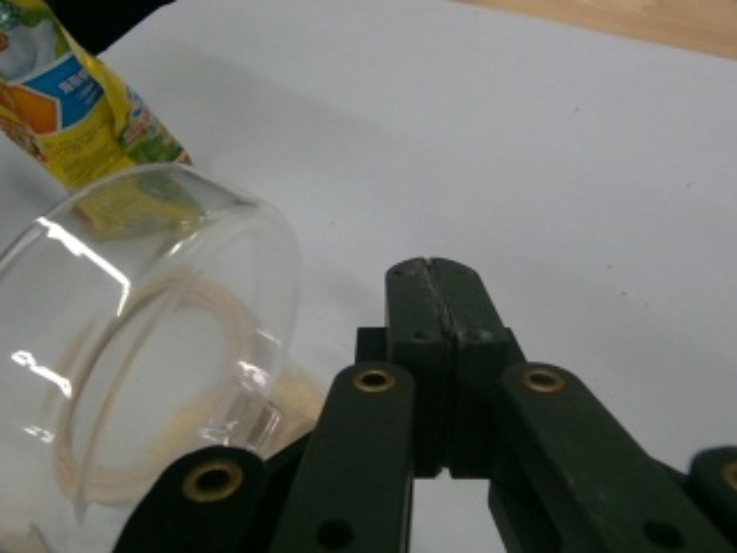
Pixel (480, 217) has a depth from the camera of 0.280 m.
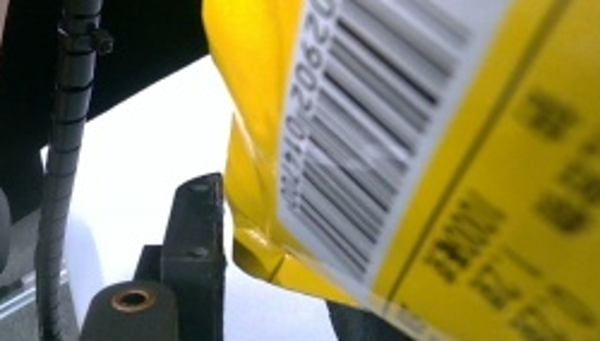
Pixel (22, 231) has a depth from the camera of 1.260 m.
